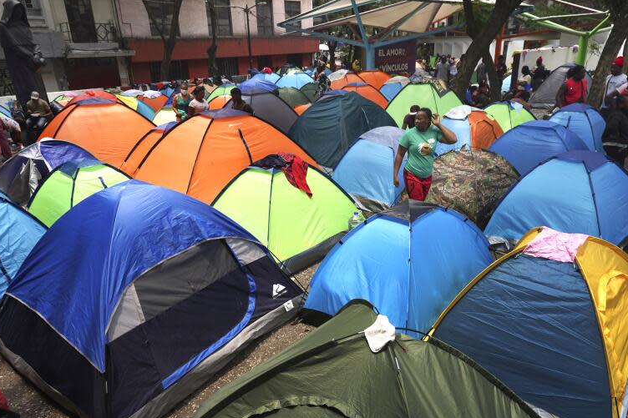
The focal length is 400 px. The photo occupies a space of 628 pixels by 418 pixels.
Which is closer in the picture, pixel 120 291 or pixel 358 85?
pixel 120 291

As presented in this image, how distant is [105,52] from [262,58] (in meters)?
12.2

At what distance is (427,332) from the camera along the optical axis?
342 centimetres

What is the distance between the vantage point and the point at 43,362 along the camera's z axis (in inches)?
137

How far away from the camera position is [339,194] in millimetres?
5768

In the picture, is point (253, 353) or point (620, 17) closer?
point (253, 353)

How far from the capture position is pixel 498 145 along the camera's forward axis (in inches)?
287

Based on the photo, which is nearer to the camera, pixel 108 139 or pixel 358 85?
pixel 108 139

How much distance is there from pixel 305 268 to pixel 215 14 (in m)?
29.2

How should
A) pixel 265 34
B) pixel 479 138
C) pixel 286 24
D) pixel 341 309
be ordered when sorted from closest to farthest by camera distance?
pixel 341 309 < pixel 479 138 < pixel 286 24 < pixel 265 34

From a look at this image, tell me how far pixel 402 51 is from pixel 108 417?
18436 millimetres

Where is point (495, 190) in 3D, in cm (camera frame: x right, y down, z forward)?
(268, -27, 590)

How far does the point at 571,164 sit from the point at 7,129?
1259 cm

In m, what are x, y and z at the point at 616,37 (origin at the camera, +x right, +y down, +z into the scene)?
(7.40, -4.18, 9.73)

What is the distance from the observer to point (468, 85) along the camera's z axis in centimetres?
1255

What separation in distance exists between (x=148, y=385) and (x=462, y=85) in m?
11.7

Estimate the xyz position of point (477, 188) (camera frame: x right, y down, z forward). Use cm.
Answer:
(236, -30, 580)

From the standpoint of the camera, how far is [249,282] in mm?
4094

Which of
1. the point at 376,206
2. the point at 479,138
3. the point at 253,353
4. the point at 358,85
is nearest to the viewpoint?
the point at 253,353

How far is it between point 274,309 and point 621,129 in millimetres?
6724

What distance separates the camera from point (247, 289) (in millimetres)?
4079

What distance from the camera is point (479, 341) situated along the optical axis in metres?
3.13

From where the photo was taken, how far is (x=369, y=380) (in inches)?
84.8
